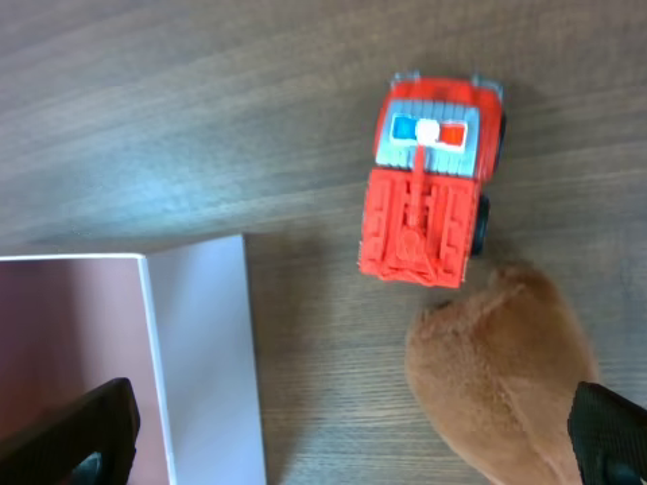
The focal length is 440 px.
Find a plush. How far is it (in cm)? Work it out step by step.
Position in the image: (500, 359)
Opposite edges: (439, 433), (589, 347)
Size in pixels = √((589 − 439)² + (433 − 347)²) = 173 px
Real size ≈ 7.3 cm
Distance from the camera = focal length × real size / size in pixels = 440 × 7.3 / 173 = 18.6 cm
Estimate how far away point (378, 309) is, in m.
0.265
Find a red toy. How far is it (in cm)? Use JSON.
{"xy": [440, 128], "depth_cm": 17.5}
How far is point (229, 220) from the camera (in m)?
0.282
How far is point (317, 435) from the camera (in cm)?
28.5
